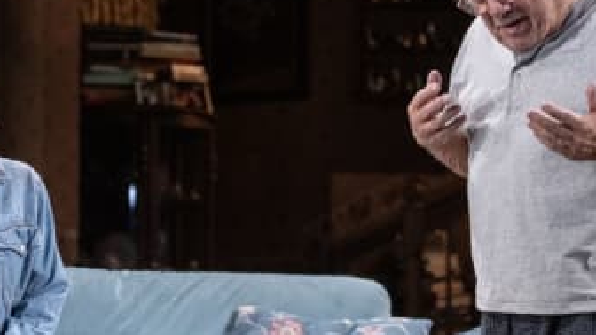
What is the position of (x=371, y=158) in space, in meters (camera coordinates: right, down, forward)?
(0.49, -0.06, 12.42)

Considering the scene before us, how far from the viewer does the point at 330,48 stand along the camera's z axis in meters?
12.5

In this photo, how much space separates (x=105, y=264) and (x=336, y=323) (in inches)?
228

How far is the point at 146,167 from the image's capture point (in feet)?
35.7

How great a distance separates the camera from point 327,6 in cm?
1256

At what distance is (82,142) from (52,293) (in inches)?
297

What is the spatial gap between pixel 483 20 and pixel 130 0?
949cm

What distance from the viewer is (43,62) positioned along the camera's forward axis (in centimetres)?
1035

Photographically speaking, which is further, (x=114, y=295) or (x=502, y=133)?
(x=114, y=295)

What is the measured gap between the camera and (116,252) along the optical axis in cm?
1065

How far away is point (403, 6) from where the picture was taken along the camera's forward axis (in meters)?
12.4

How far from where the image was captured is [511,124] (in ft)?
9.29

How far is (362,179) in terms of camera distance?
1240 centimetres

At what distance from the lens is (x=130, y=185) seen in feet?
35.7

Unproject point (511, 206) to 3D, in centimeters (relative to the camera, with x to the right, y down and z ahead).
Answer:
(32, 6, 280)

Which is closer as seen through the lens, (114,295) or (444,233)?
(114,295)

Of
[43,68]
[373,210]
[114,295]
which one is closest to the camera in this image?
[114,295]

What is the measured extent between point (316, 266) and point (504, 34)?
940 cm

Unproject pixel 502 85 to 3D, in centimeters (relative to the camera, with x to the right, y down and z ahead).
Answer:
(31, -12, 287)

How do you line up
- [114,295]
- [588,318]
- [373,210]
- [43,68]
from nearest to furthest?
[588,318], [114,295], [43,68], [373,210]

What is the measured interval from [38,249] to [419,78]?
29.6 feet

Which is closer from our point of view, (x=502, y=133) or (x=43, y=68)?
(x=502, y=133)

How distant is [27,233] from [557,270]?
1.18m
